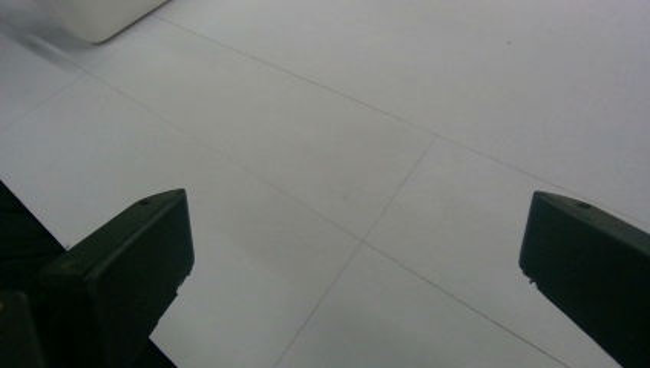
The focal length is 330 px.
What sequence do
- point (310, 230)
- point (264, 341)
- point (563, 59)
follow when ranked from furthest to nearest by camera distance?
point (563, 59)
point (310, 230)
point (264, 341)

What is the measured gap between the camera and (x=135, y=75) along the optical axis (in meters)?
0.299

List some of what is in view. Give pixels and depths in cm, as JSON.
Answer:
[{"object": "bin", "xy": [98, 16], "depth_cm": 31.2}]

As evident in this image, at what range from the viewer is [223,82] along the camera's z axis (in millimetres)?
282

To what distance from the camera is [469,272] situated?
177 mm

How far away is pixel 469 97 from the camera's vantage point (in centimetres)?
24.2

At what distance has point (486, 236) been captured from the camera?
7.34 inches

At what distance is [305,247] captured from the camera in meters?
0.196

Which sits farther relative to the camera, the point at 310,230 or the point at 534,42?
the point at 534,42

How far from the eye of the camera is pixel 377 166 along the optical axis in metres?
0.219

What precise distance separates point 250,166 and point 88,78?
7.90 inches

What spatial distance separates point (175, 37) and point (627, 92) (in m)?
0.376

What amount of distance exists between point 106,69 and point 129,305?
1.066 feet

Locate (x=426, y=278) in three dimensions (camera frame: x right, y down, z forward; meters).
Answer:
(0.055, 0.051, 0.178)

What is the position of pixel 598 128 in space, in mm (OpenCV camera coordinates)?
(178, -36, 215)

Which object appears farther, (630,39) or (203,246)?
(630,39)

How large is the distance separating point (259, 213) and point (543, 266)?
0.159 m

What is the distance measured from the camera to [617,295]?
0.067m
